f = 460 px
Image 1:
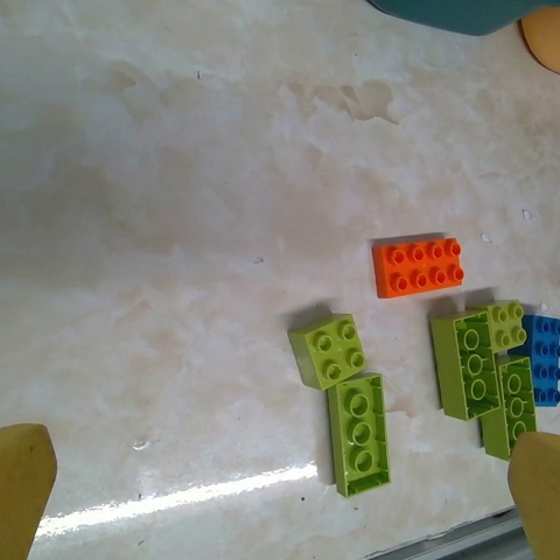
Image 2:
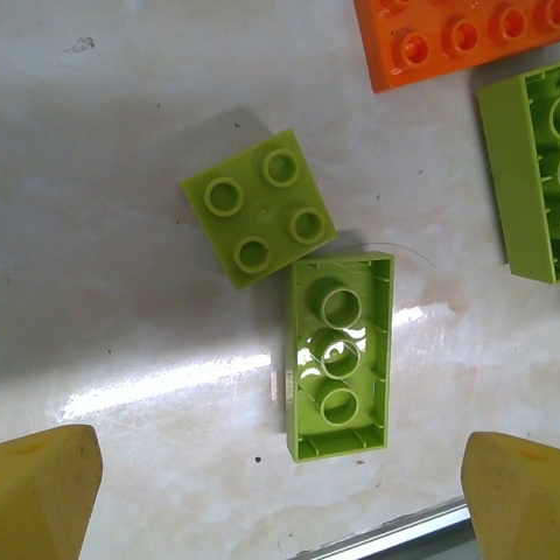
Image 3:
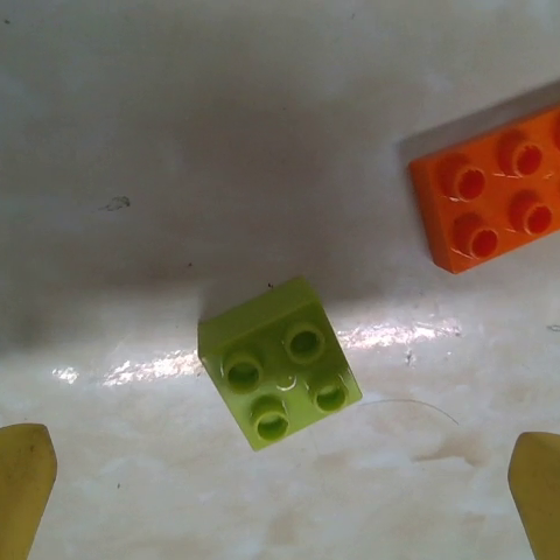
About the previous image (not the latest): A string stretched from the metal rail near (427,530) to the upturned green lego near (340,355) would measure 9.3cm.
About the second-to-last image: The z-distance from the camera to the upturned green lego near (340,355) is 14.1cm.
